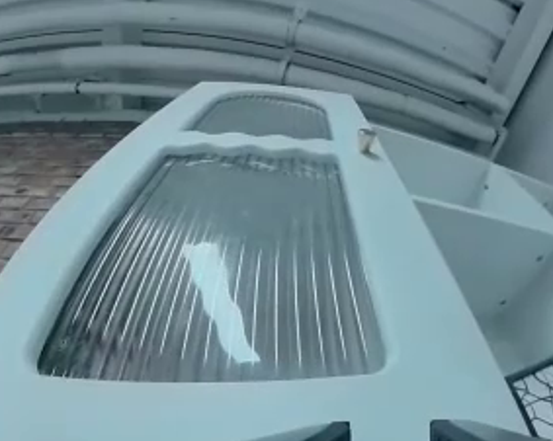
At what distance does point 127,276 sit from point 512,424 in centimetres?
21.5

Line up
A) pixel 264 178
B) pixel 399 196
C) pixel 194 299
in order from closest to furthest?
pixel 194 299
pixel 399 196
pixel 264 178

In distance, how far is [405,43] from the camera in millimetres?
1329

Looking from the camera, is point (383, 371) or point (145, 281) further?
point (145, 281)

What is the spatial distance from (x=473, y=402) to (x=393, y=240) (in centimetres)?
10.1

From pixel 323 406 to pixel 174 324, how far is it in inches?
3.42

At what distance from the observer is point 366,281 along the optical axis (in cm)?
14.8

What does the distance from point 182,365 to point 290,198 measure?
130mm

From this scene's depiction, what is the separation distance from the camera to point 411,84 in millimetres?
1132

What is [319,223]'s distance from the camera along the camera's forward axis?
193 mm

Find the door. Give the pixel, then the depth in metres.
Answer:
[221, 270], 0.171 metres

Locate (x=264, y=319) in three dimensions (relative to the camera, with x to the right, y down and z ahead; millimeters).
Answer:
(-7, 49, 146)

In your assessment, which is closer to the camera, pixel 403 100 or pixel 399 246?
pixel 399 246

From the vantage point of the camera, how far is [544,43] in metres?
1.010

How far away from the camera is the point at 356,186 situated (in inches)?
8.34

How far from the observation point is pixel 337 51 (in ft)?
3.457

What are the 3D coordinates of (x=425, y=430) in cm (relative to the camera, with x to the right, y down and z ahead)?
(5.4, 8.4, 8.8)

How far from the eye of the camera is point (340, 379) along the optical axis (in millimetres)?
110
